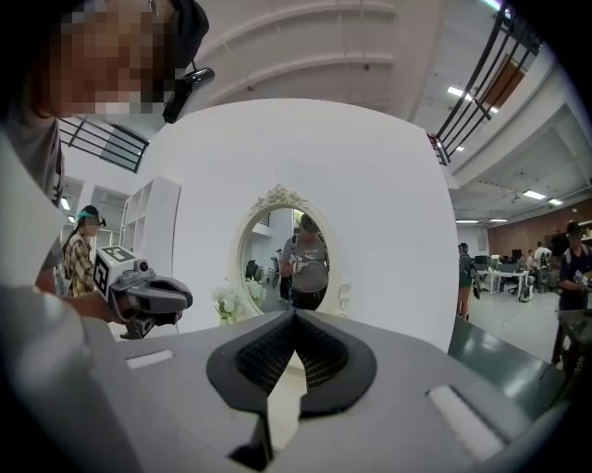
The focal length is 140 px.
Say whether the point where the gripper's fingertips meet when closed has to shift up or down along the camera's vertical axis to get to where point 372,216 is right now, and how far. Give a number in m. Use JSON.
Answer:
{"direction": "up", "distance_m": 0.157}

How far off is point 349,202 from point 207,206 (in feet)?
3.189

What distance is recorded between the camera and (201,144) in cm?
114.3

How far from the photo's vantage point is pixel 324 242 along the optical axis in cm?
61.8

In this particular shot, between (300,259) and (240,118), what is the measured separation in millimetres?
1374

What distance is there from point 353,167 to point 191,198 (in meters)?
1.263

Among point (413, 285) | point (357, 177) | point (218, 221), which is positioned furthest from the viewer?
point (218, 221)

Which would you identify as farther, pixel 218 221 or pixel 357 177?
pixel 218 221

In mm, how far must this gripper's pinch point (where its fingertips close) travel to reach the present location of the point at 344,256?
558

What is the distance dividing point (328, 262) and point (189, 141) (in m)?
2.037

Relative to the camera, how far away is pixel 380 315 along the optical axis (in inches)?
21.08

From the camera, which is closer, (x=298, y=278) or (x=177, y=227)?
(x=298, y=278)

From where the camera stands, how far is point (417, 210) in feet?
1.838

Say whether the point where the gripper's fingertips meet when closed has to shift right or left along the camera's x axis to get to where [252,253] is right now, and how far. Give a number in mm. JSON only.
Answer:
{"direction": "left", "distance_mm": 231}

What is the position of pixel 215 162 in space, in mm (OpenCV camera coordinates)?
(-671, -645, 999)

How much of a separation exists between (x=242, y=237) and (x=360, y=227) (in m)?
0.626

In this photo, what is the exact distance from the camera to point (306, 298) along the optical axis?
0.630 m

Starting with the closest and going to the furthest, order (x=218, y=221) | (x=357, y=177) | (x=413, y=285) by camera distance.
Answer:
1. (x=413, y=285)
2. (x=357, y=177)
3. (x=218, y=221)

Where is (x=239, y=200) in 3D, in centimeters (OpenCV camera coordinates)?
(-35.3, -23.9, 83.6)

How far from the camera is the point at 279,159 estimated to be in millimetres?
793

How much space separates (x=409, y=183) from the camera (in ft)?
1.926

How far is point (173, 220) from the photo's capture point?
3.499 ft

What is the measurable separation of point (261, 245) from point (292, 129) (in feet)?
2.632

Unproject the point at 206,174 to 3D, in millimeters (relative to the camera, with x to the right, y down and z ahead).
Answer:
(-747, -547, 1011)

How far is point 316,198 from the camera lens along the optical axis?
68.8 centimetres

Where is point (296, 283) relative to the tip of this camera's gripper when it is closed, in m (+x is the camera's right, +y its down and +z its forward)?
(0.015, 0.165, 0.555)
